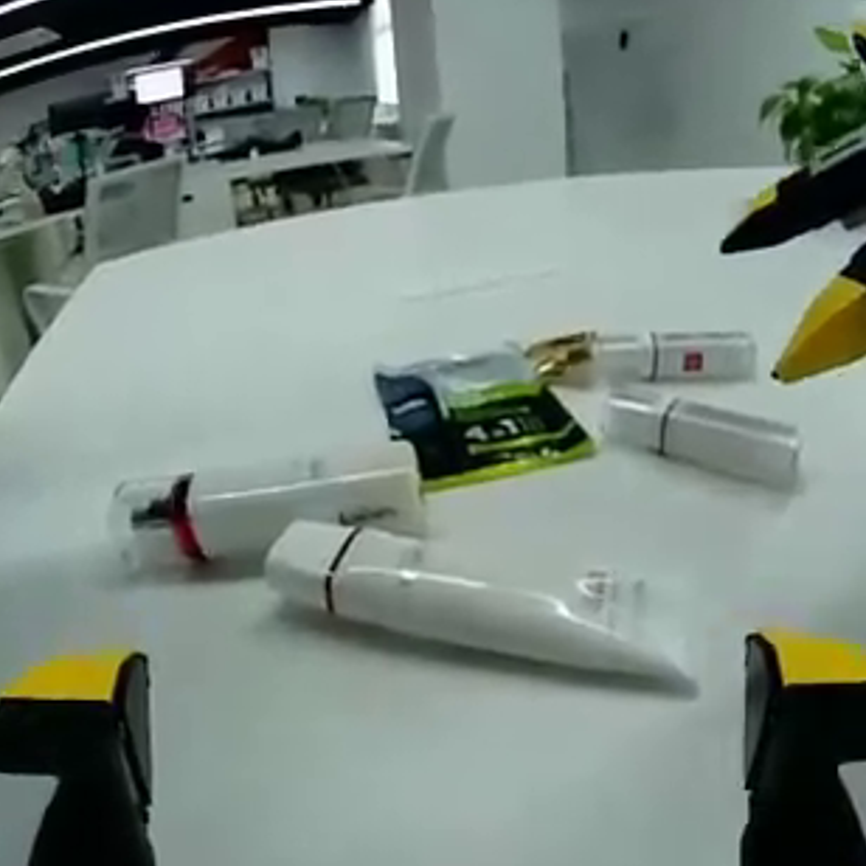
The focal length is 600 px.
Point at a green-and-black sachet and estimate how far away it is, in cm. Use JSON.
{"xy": [485, 417], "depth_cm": 39.2}
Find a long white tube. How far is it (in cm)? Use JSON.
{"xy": [476, 605], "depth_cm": 22.7}
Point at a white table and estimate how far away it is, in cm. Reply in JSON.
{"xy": [378, 825], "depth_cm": 16.1}
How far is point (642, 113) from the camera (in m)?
3.339
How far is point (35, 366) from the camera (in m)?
0.565
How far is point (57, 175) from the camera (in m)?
4.260
